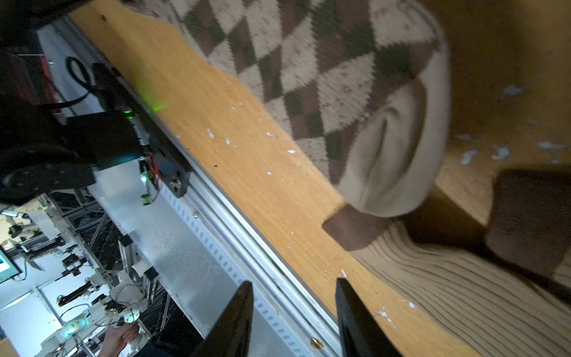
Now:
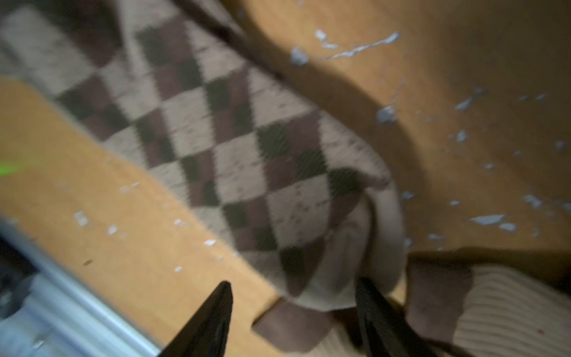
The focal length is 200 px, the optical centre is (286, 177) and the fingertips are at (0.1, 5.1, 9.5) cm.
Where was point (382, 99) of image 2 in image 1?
out of view
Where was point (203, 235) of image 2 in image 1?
[287, 145]
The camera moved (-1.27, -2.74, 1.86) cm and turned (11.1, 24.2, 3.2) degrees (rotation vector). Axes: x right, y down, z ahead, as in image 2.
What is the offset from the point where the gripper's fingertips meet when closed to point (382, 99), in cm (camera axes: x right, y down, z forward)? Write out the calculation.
Match in image 1: out of view, so can't triangulate
Depth ~ 9.5 cm
Right of the camera ~ 4.6 cm
Down from the camera ~ -3.5 cm
Offset = (right, down, depth) - fingertips = (4.6, -3.5, 9.5) - (0.1, 5.1, 9.5) = (4.5, -8.6, 0.0) cm
Between the fingers? no
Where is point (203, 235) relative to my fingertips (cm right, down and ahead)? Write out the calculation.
Match in image 1: (287, 145)
Lens distortion: small, but non-square pixels can throw off triangulation
Depth ~ 13.1 cm
Right of the camera ~ -5.4 cm
Down from the camera ~ 3.5 cm
Offset = (right, down, depth) - fingertips = (-5.4, 3.5, 13.1) - (0.1, 5.1, 9.5) = (-5.5, -1.6, 3.6) cm
Between the fingers? no
